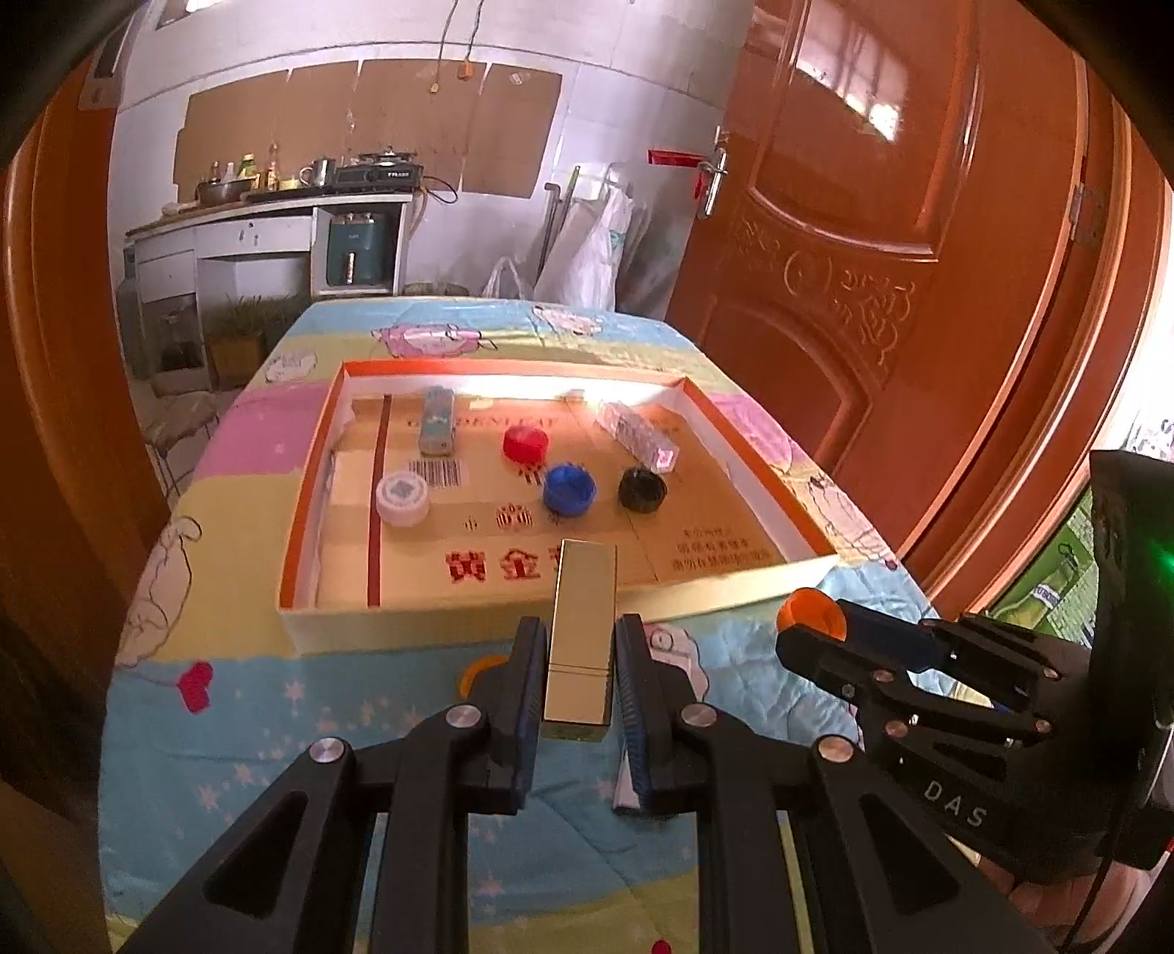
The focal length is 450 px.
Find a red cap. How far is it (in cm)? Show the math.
Pixel: (523, 442)
Opposite edges: (503, 439), (547, 451)
Span in the image = √((547 - 503)² + (451 - 439)²) = 46 px
True span ≈ 2.9 cm
Distance = focal length · true span / span in the image = 450 · 2.9 / 46 = 28.4 cm
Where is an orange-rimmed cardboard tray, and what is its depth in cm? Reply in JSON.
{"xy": [727, 538], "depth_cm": 28.4}
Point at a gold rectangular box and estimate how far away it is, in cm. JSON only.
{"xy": [577, 710], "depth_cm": 10.7}
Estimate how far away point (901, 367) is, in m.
0.513
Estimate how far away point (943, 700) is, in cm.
9.2
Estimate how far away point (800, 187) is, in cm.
60.5
